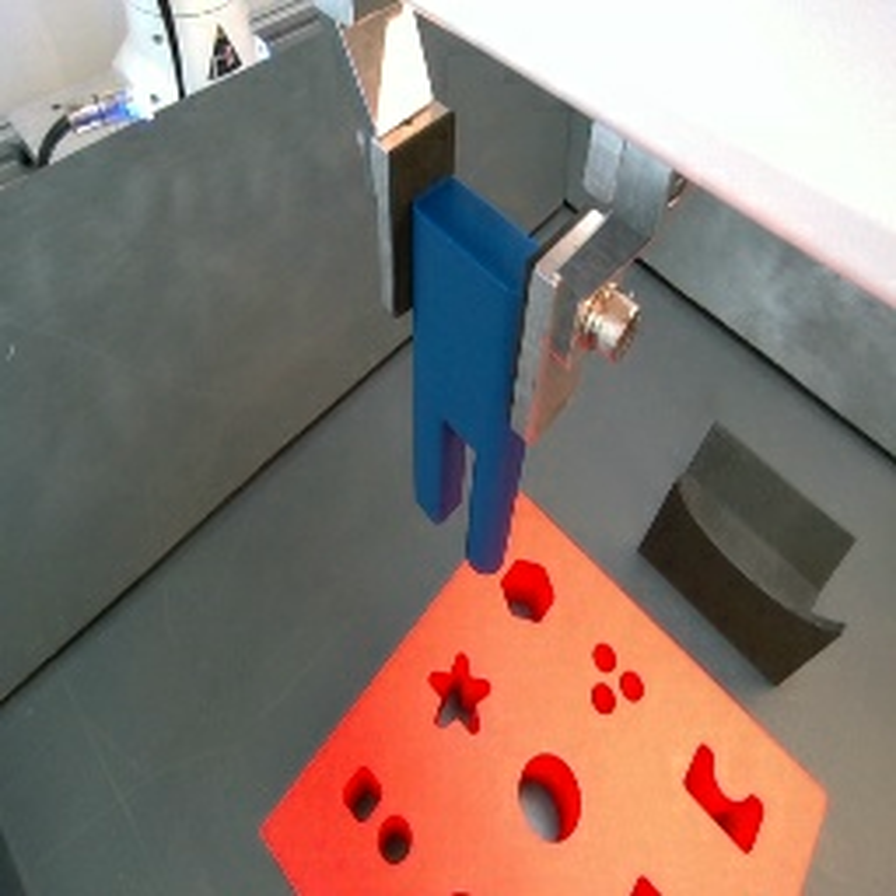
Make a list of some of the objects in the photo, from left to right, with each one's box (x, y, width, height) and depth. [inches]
red board with holes: [262, 497, 564, 399]; 12.5 in
black curved block: [640, 427, 214, 255]; 17.2 in

